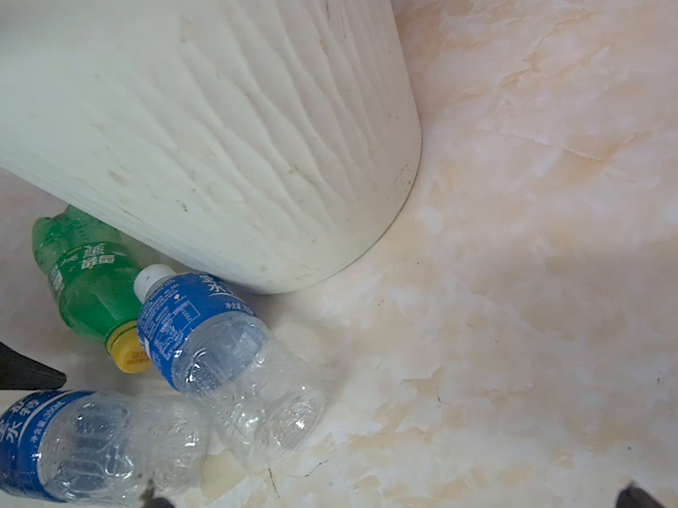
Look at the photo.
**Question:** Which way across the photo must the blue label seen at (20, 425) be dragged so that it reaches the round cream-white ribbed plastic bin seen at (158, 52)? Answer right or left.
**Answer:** Right.

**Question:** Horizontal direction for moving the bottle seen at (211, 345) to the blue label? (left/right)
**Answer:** Left.

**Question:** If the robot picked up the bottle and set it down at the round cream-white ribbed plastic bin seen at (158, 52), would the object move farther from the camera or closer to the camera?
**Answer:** Closer.

